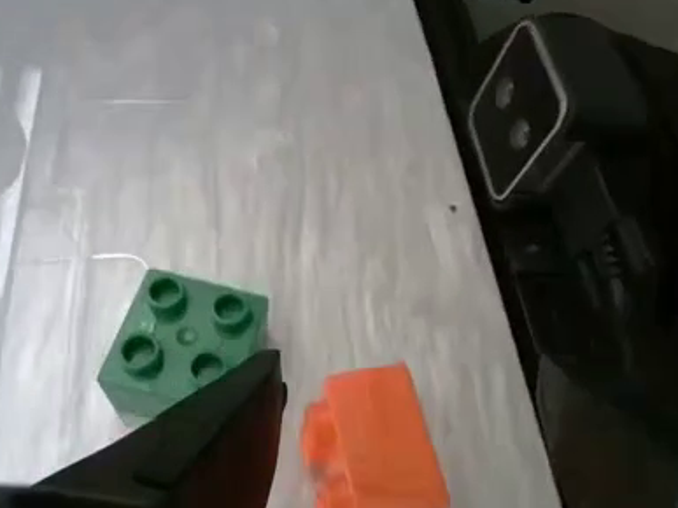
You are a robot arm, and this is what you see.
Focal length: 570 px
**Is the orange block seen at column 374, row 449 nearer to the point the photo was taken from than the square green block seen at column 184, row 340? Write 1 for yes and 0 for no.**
1

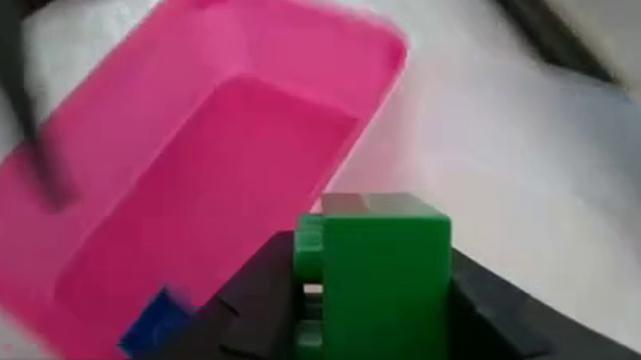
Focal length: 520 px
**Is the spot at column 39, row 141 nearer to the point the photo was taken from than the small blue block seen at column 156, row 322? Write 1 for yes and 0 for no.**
1

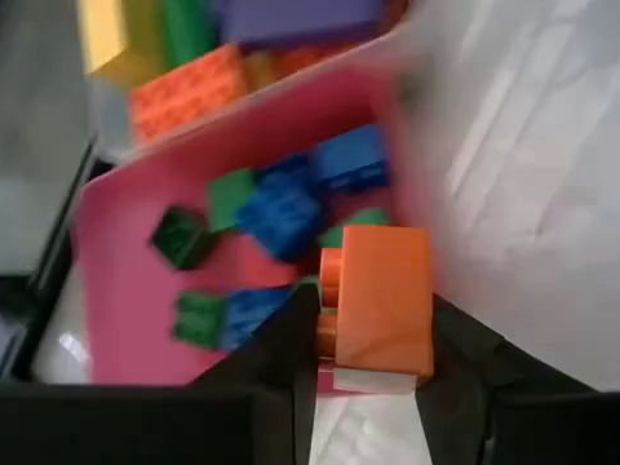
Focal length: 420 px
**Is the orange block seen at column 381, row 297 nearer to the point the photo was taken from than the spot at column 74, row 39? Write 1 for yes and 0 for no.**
1

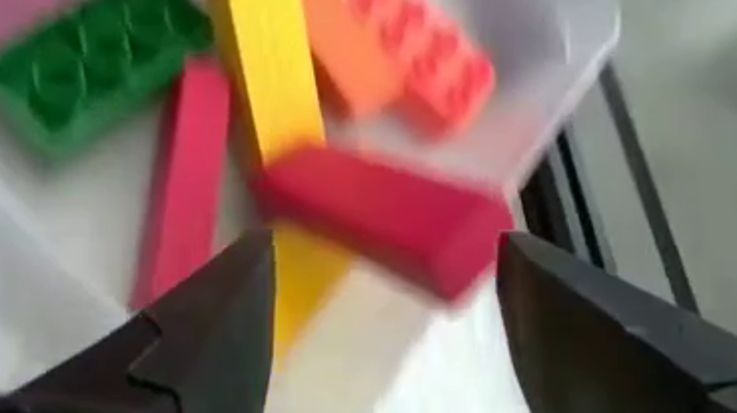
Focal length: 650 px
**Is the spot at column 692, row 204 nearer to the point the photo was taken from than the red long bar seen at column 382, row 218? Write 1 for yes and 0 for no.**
0

